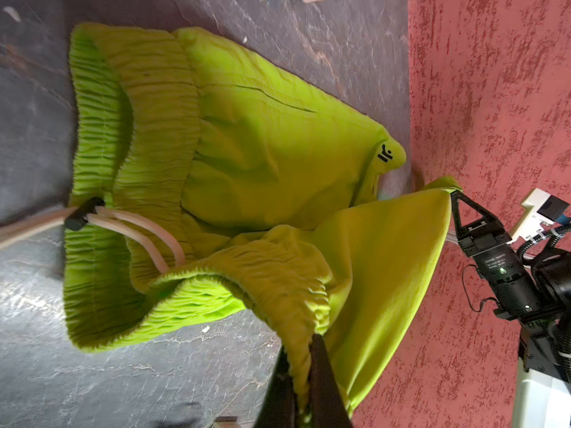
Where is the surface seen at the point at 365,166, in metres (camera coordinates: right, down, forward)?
(0.134, -0.074, 0.393)

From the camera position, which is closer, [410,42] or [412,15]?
[412,15]

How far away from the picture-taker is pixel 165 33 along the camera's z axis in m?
0.164

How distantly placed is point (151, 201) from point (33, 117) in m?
0.070

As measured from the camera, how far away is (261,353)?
38.5 centimetres

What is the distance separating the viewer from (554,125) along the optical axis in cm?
45.1

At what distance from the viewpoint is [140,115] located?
0.157 metres

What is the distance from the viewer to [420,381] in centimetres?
75.9

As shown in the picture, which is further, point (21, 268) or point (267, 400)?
point (21, 268)

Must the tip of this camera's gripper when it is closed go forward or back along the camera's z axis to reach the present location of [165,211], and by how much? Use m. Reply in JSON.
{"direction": "forward", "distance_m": 0.091}

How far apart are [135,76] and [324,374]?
0.583 feet

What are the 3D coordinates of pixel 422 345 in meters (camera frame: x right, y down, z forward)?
(0.473, 0.424, 0.804)

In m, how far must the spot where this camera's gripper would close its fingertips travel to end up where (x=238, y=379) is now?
0.324

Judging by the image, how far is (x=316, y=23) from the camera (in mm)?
274

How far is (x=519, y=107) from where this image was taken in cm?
46.5

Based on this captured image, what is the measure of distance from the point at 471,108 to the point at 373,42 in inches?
12.84

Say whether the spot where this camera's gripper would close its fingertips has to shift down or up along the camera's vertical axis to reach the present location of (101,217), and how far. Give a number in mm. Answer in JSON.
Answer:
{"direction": "up", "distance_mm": 48}

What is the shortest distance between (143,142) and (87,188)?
44mm

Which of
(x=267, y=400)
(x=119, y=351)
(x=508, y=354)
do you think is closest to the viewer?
(x=267, y=400)

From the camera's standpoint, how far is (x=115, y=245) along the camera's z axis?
7.05 inches

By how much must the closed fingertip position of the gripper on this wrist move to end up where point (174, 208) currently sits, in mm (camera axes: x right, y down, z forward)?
(-89, -55, 95)

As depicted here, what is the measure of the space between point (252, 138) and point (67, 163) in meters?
0.127

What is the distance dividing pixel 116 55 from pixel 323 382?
18.6 centimetres

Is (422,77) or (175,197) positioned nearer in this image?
(175,197)

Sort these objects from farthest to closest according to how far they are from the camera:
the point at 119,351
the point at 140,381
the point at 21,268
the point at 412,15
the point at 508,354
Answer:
the point at 508,354 → the point at 412,15 → the point at 140,381 → the point at 119,351 → the point at 21,268

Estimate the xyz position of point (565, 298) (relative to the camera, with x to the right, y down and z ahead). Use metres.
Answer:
(0.411, 0.116, 0.327)

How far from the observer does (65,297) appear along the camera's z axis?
16.7cm
